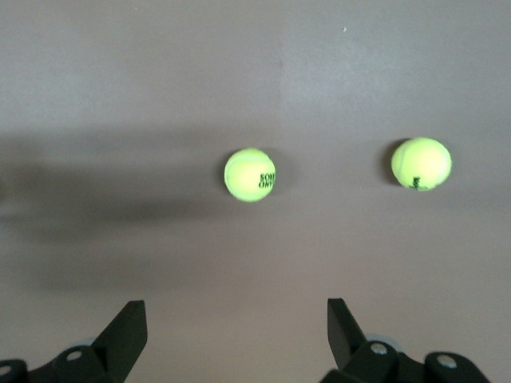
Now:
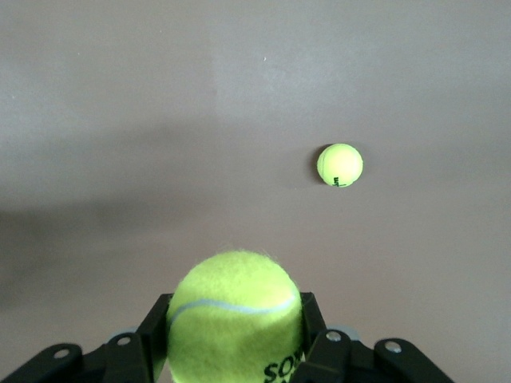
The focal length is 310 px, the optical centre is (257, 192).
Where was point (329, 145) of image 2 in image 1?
[410, 138]
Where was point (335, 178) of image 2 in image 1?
[416, 178]
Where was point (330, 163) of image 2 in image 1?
[410, 161]
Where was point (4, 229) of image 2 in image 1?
[39, 198]
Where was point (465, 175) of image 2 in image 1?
out of view
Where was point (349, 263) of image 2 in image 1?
[413, 283]
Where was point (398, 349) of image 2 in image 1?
on the gripper
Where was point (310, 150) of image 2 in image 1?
[385, 143]
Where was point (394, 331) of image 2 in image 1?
hidden
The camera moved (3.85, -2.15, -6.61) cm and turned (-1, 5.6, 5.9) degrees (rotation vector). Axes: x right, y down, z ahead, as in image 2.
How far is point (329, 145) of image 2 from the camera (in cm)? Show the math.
Same point in image 1: (410, 138)
Lens distortion: small
Corrected for the turn = (410, 138) rotated by (1, -5.6, -5.9) degrees = (368, 121)
Disparity in x = 368 − 329 = 39 px
Pixels from centre = 368 − 257 = 111 px
Depth = (focal length × move right − pixels from centre × move ahead) ÷ disparity = (310 × 3.85 − 111 × (-6.61)) ÷ 39 = (1193.5 − (-733.71)) ÷ 39 = 1927.21 ÷ 39 = 49.4 cm
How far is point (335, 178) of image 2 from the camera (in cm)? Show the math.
Same point in image 1: (416, 178)
Lens distortion: small
Corrected for the turn = (416, 178) rotated by (1, -5.6, -5.9) degrees = (377, 159)
Disparity in x = 377 − 335 = 42 px
Pixels from centre = 377 − 257 = 120 px
Depth = (focal length × move right − pixels from centre × move ahead) ÷ disparity = (310 × 3.85 − 120 × (-6.61)) ÷ 42 = (1193.5 − (-793.2)) ÷ 42 = 1986.7 ÷ 42 = 47.3 cm
